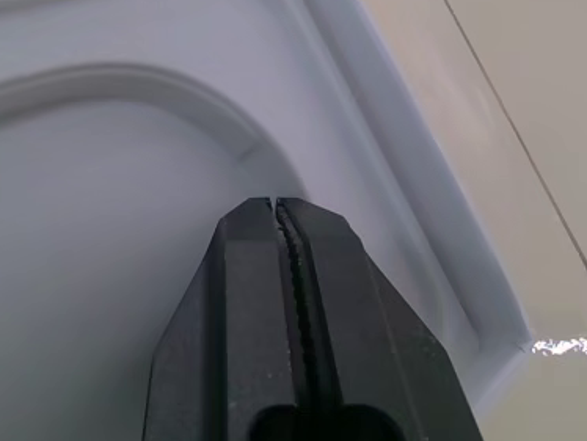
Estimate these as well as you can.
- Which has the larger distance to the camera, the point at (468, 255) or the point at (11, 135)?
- the point at (468, 255)
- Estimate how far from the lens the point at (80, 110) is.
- roughly 3.7 inches
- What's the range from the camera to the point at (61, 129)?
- roughly 3.6 inches
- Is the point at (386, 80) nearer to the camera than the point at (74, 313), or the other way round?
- the point at (74, 313)
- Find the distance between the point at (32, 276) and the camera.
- roughly 3.3 inches
